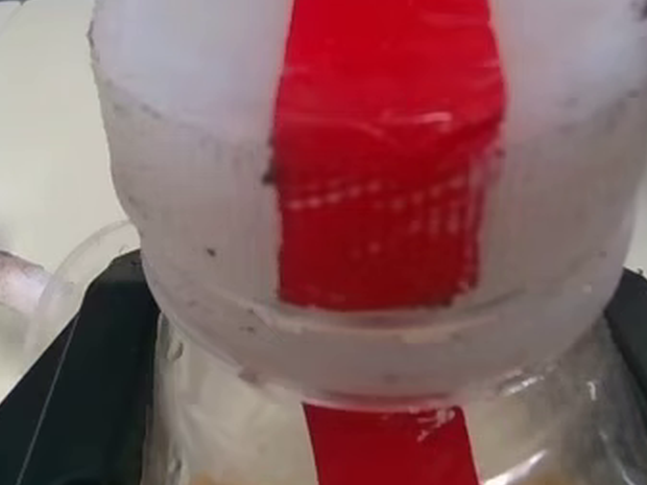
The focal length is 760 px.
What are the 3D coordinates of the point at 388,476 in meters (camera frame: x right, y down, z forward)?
(0.005, 0.018, 0.062)

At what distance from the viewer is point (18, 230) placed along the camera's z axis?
13.28 inches

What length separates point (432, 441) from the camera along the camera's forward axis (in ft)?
0.206

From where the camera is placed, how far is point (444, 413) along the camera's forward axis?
6.4 centimetres

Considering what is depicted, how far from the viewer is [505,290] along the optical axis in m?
0.060

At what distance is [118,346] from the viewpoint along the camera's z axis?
70mm

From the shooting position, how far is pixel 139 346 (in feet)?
0.230

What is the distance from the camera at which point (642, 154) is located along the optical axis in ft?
0.199

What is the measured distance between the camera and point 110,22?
59 mm

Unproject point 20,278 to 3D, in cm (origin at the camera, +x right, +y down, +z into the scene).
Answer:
(-10.3, 1.2, 25.7)

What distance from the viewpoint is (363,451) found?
0.063 metres

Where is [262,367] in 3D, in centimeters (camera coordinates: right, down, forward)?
(-0.5, 1.0, 6.3)
